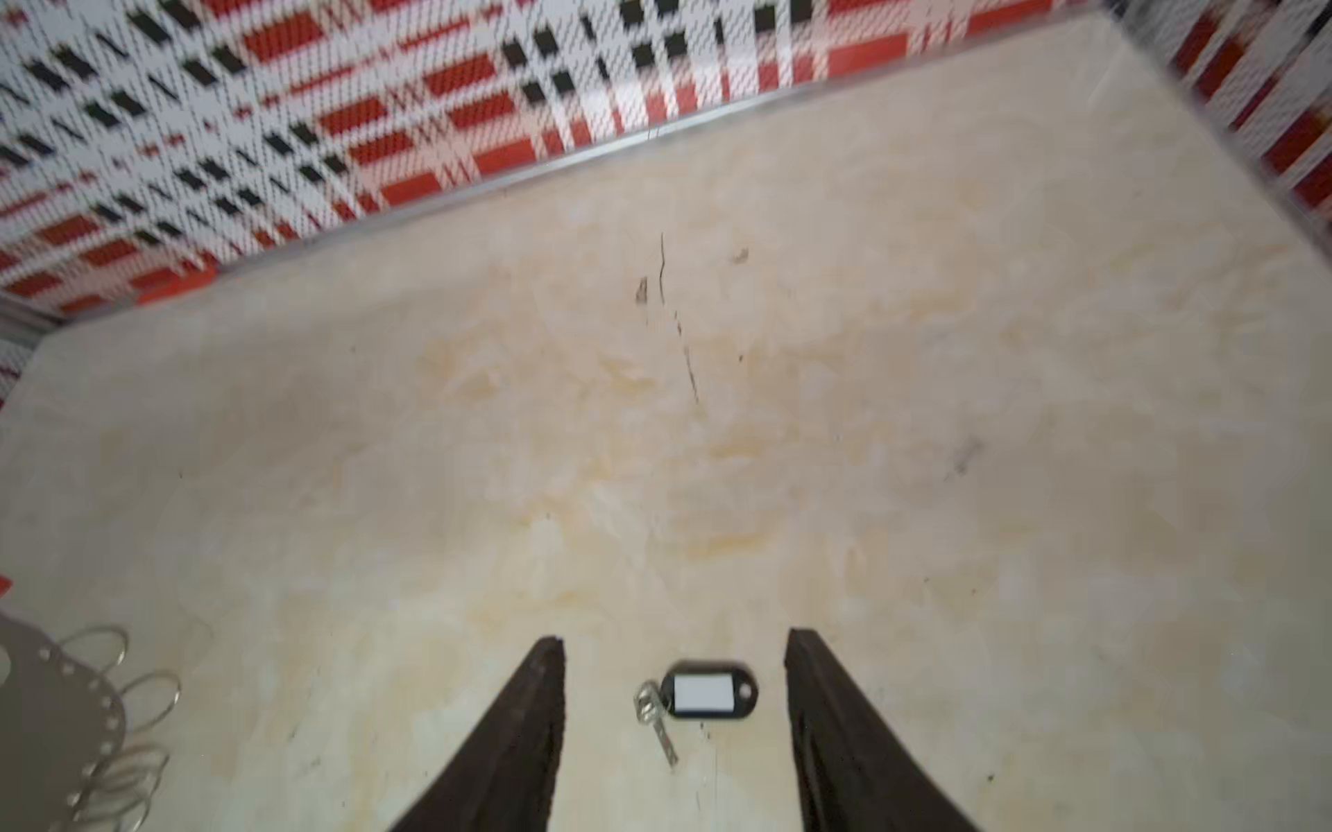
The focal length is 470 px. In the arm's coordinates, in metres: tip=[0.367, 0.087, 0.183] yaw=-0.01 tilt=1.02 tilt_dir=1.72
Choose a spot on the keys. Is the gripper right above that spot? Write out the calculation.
Keys: at (703, 695)
Spot straight below the gripper: (754, 687)
Error right in the picture ≈ -0.026 m
Error up in the picture ≈ -0.003 m
Picture right, in the arm's axes = (cos(yaw), sin(yaw)) = (cos(-0.01), sin(-0.01)) = (1.000, -0.010)
Picture up, in the arm's axes = (-sin(yaw), cos(yaw)) = (0.010, 1.000)
Move = error right · picture right + error up · picture up = -0.026 · (1.000, -0.010) + (-0.003) · (0.010, 1.000) = (-0.026, -0.003) m
Goal = tip + move = (0.367, 0.087) + (-0.026, -0.003) = (0.341, 0.084) m
Length of the move = √((-0.026)² + (-0.003)²) = 0.026 m
Lined up (within 0.02 m)? 0.026 ≥ 0.02, so no
